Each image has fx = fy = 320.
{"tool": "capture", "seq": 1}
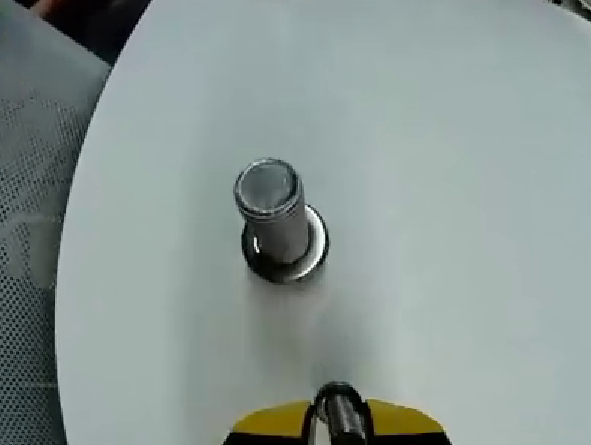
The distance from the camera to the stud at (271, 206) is 8.4cm.
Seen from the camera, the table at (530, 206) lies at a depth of 15.1cm.
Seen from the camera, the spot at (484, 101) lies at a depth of 18.3cm.
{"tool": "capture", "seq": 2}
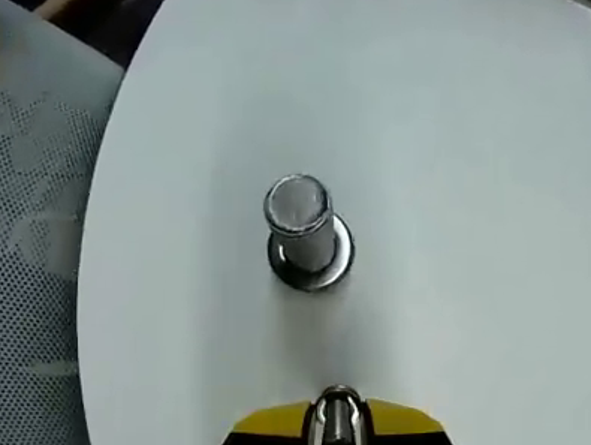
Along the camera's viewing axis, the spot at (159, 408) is 13.2cm out.
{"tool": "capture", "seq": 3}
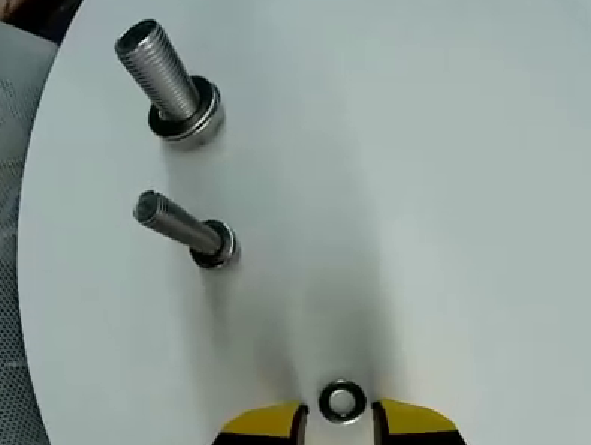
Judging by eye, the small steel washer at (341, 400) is 11.4cm from the camera.
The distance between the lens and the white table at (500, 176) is 13.5cm.
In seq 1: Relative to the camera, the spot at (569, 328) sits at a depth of 12.2cm.
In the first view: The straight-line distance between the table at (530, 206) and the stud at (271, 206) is 16.0cm.
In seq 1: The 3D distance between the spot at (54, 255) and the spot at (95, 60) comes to 16.5cm.
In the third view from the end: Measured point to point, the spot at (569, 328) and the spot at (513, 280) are 5.1cm apart.
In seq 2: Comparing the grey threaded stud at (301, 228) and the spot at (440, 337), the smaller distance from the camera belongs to the grey threaded stud at (301, 228).
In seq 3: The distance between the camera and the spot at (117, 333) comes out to 13.1cm.
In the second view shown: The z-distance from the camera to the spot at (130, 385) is 13.7cm.
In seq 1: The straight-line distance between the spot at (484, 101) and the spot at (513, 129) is 2.9cm.
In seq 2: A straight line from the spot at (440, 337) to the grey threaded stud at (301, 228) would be 9.4cm long.
